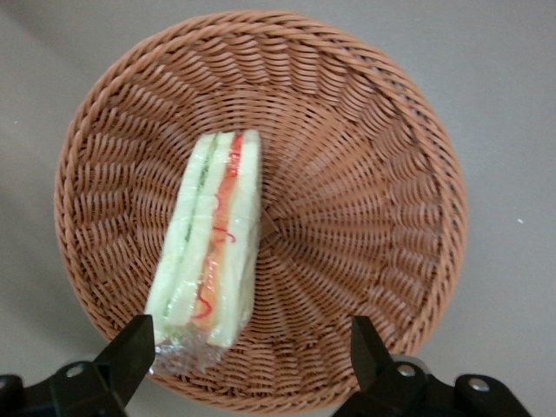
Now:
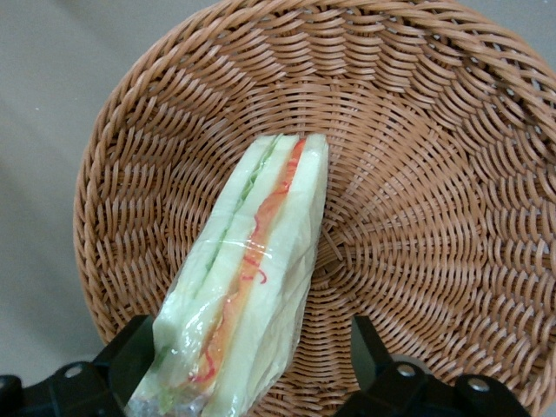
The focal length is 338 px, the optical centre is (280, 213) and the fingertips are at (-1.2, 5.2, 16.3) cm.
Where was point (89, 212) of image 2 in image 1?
[67, 205]
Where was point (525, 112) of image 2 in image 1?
[393, 106]
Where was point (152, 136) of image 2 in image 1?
[116, 140]
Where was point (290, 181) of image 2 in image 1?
[237, 166]
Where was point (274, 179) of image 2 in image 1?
[223, 167]
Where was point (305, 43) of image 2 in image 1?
[232, 60]
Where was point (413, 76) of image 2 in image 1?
[317, 81]
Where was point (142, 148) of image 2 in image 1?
[109, 149]
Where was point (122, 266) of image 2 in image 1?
[99, 249]
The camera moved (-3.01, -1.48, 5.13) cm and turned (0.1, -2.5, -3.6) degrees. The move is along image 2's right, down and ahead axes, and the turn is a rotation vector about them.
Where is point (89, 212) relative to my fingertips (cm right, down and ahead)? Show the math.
Same point in image 1: (67, 205)
Lens distortion: small
Without the rotation = (67, 205) rotated by (-0.1, 2.5, 3.6) degrees = (88, 193)
Parallax in y = 193 - 212 = -19 px
Pixels from centre = 193 - 213 = -20 px
Depth = (focal length * move down - pixels from centre * move ahead) / parallax = (338 * (-1.48) - (-20) * 5.13) / (-19) = (-500.24 - (-102.6)) / (-19) = -397.64 / (-19) = 20.9 cm
Right of the camera = (x - centre x) * depth / focal length = (89 - 280) * 20.9 / 338 = -11.8 cm
Down from the camera = (y - centre y) * depth / focal length = (212 - 213) * 20.9 / 338 = -0.1 cm
From the fingertips = (right, down, depth) - fingertips = (-11.8, -0.1, 20.9) - (-1.2, 5.2, 16.3) = (-10.6, -5.3, 4.6) cm
Between the fingers? no
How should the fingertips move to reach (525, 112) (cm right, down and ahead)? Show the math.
Same point in image 1: (393, 106)
Lens distortion: small
Without the rotation = (393, 106) rotated by (-0.1, 2.5, 3.6) degrees = (416, 113)
Parallax in x = 416 - 525 = -109 px
Pixels from centre = 416 - 280 = 136 px
Depth = (focal length * move right - pixels from centre * move ahead) / parallax = (338 * (-3.01) - 136 * 5.13) / (-109) = (-1017.38 - 697.68) / (-109) = -1715.06 / (-109) = 15.7 cm
Right of the camera = (x - centre x) * depth / focal length = (525 - 280) * 15.7 / 338 = 11.4 cm
Down from the camera = (y - centre y) * depth / focal length = (112 - 213) * 15.7 / 338 = -4.7 cm
From the fingertips = (right, down, depth) - fingertips = (11.4, -4.7, 15.7) - (-1.2, 5.2, 16.3) = (12.6, -9.9, -0.6) cm
Between the fingers? no
